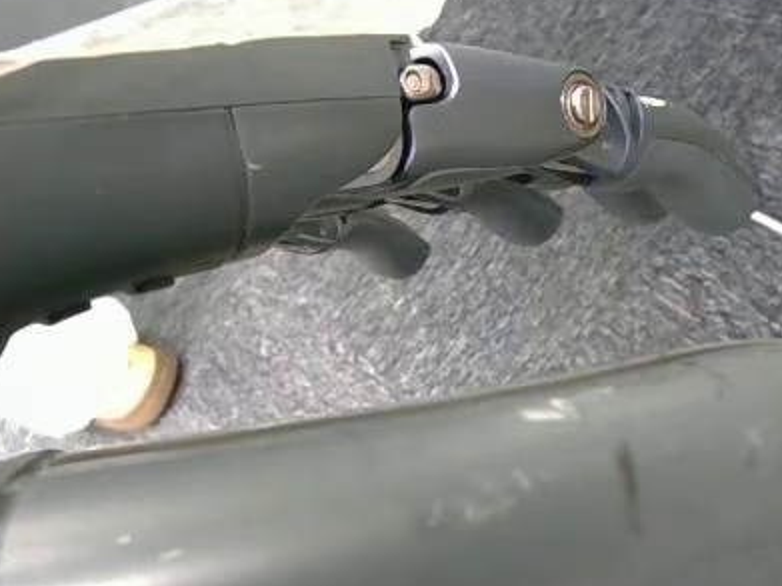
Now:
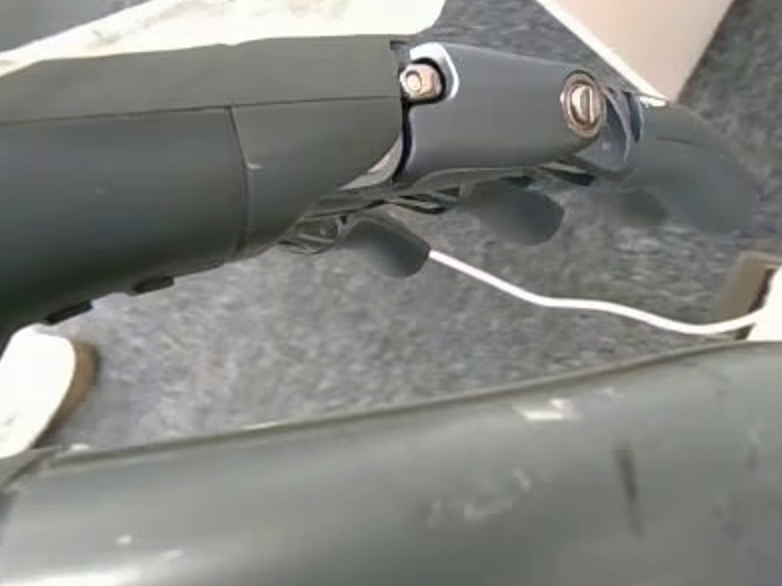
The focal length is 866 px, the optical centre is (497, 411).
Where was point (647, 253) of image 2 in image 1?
[780, 150]
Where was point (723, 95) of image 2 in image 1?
out of view
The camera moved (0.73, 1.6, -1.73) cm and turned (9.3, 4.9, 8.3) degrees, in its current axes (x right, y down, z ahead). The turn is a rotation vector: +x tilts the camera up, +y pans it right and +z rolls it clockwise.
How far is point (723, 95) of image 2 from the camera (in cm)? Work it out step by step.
Match in image 1: out of view, so can't triangulate
Depth by eye ≈ 66.5 cm
